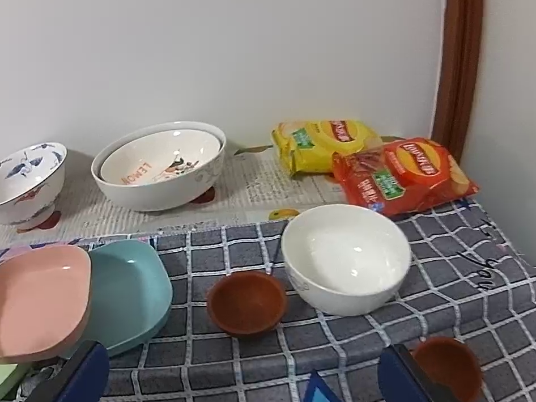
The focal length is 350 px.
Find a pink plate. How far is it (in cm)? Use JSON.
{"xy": [32, 304], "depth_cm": 32.1}
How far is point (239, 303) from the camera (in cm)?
33.2
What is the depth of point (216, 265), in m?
0.389
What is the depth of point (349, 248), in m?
0.356
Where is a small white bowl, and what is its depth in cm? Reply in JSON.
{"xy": [161, 186], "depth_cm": 41.0}
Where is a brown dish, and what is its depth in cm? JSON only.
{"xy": [246, 304], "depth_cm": 33.2}
